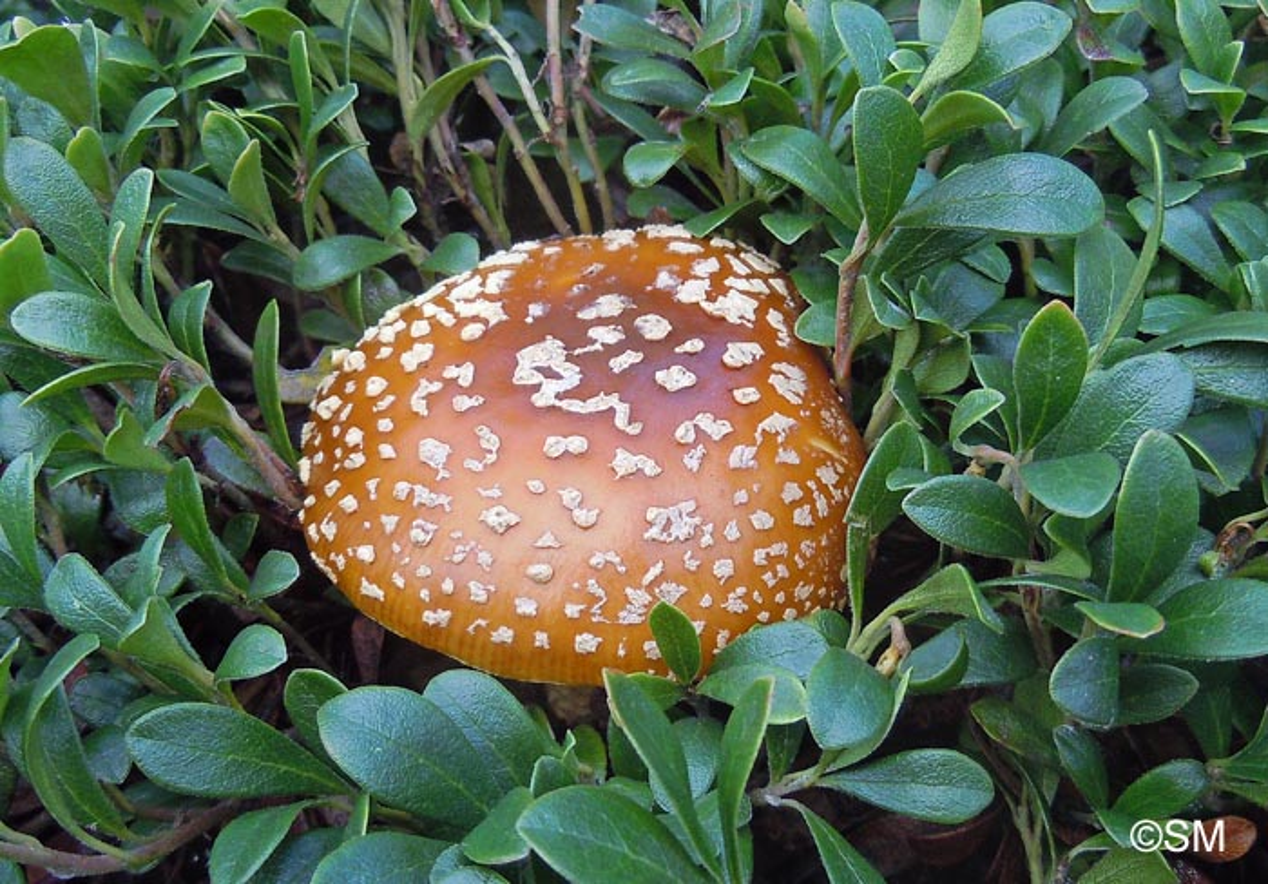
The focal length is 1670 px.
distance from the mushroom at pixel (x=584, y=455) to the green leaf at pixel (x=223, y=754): 61 millimetres
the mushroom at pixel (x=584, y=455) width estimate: 74 millimetres
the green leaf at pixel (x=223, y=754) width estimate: 10 millimetres
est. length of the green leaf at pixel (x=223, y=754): 26 millimetres
